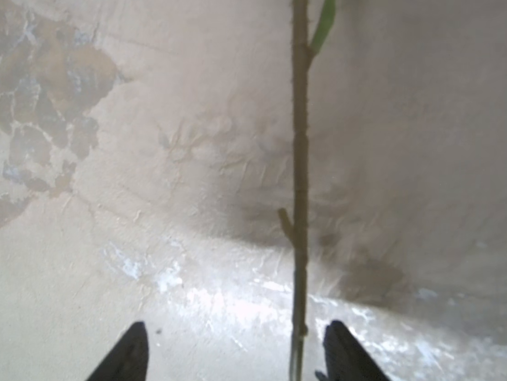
the loose sunflower seen at <300, 134> offset left or right of the fingertips	2.1 centimeters right.
end effector approach offset of the loose sunflower seen at <300, 134>	3.7 centimeters.
